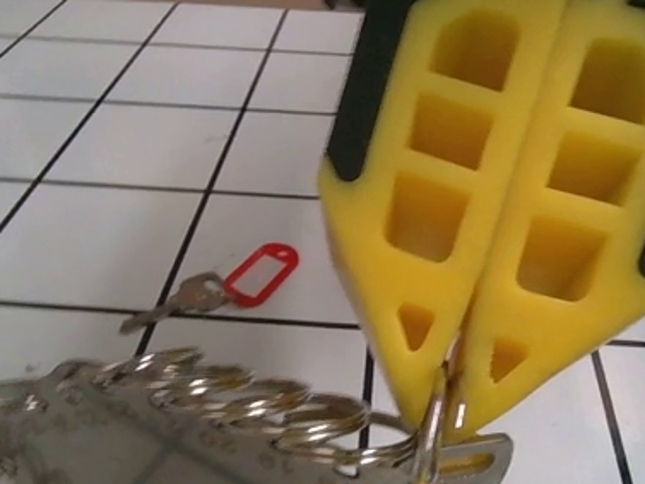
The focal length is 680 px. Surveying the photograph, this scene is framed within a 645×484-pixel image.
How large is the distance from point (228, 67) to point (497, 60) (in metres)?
0.455

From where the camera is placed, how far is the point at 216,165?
1.371 ft

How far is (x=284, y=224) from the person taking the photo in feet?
1.214

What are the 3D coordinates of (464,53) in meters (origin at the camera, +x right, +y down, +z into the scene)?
(0.020, -0.027, 0.096)

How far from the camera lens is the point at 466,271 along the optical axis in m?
0.092

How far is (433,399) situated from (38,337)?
0.842 ft

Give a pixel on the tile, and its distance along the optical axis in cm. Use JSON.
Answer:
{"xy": [38, 228], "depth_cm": 37.1}

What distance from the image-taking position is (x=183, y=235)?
36.4 centimetres

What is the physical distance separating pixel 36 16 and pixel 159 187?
1.002 ft

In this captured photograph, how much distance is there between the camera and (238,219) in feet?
1.229

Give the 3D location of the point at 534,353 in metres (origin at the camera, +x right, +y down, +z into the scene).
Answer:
(0.029, 0.015, 0.091)

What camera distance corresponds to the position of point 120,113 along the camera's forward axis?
0.471 metres

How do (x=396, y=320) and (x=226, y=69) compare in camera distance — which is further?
(x=226, y=69)

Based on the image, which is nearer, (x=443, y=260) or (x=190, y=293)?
(x=443, y=260)

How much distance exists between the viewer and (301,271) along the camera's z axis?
0.340m

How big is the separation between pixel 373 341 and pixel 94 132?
0.391m

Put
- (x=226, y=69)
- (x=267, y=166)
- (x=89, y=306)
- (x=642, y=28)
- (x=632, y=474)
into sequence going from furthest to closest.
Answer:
(x=226, y=69)
(x=267, y=166)
(x=89, y=306)
(x=632, y=474)
(x=642, y=28)

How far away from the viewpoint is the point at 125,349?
0.986 ft
